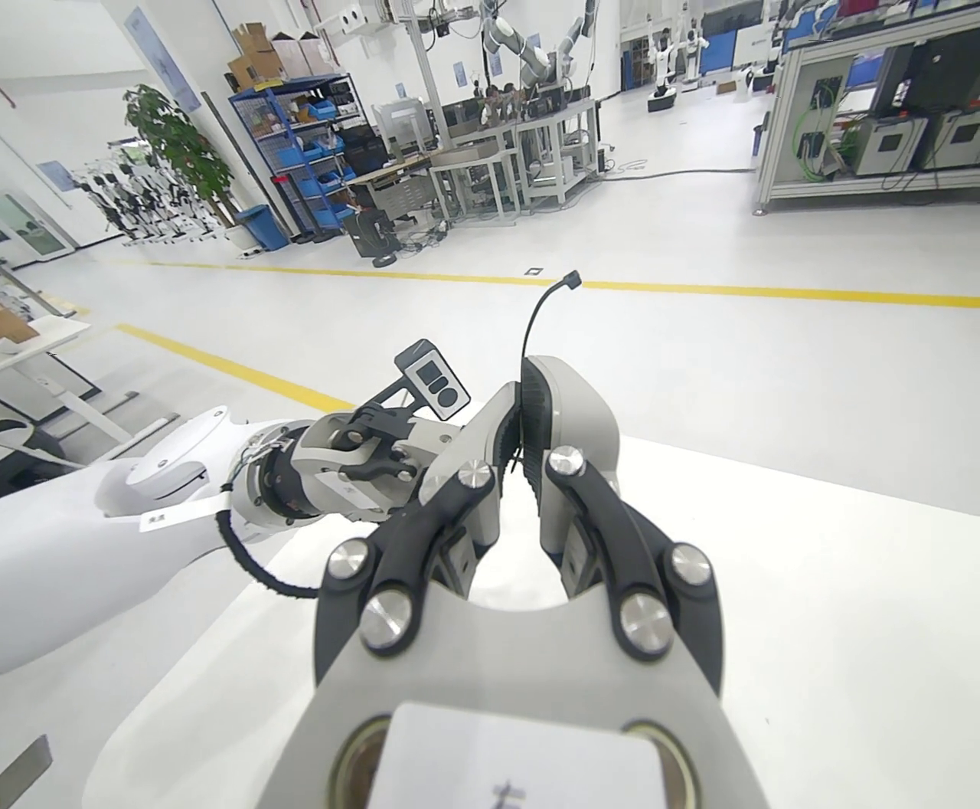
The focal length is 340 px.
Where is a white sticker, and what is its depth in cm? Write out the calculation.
Location: (440, 757)
Edges: (381, 755), (657, 755)
Span in the image = 657 - 381 = 276 px
Real span: about 3.5 cm
Distance = focal length * real span / span in the image = 340 * 3.5 / 276 = 4.3 cm
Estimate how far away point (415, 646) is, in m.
0.057
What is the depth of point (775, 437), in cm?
120.8
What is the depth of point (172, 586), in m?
1.262
